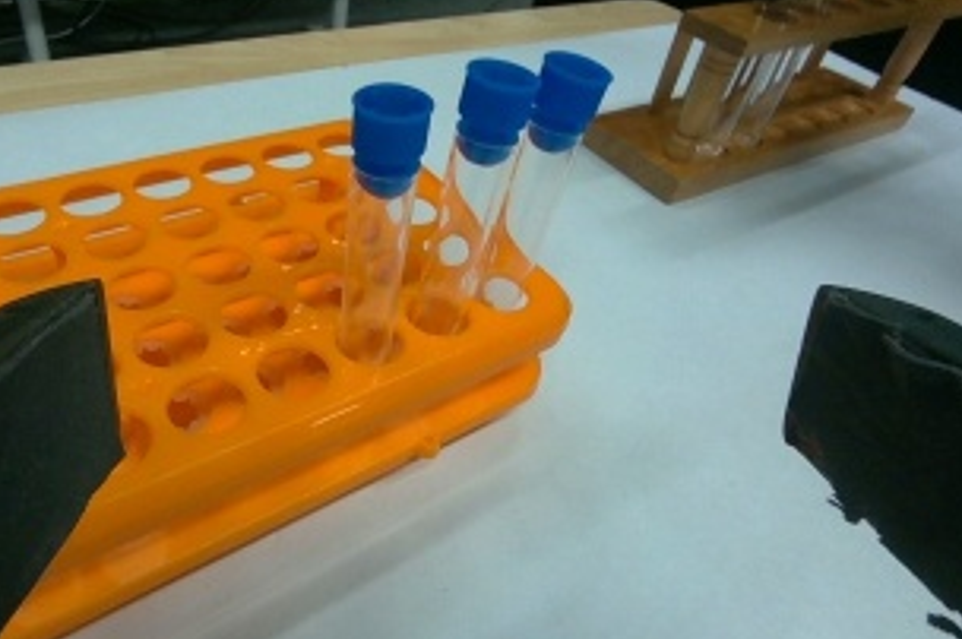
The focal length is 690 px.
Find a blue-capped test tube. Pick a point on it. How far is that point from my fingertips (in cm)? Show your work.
Where the fingertips would meet: at (449, 322), depth ~ 11.2 cm
Blue-capped test tube: at (393, 109), depth ~ 14.1 cm
Forward = object depth - fingertip depth = 14.1 - 11.2 = 2.9 cm
Right of the fingertips ~ -0.9 cm
Down from the fingertips ~ -4.2 cm
Straight-line distance = sqrt(forward**2 + right**2 + down**2) = sqrt(2.9**2 + (-0.9)**2 + (-4.2)**2) = 5.2 cm
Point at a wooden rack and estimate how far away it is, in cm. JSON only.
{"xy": [837, 112], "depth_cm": 42.5}
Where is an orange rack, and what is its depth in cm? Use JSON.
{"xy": [267, 425], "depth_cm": 15.5}
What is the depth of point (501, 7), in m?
2.402
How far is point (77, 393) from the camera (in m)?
0.077
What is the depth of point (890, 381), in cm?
7.3
